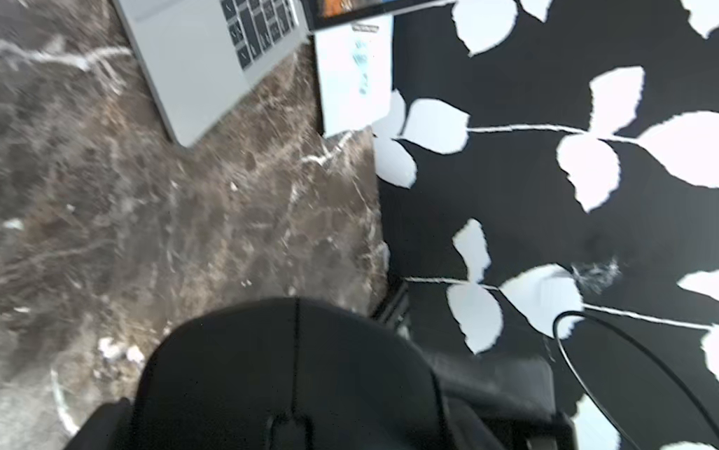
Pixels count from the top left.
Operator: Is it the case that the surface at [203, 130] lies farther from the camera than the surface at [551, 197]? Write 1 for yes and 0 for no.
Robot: 0
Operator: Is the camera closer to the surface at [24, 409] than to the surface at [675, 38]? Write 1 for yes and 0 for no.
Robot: 1
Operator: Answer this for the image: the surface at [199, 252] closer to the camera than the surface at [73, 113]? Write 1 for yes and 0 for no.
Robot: 0
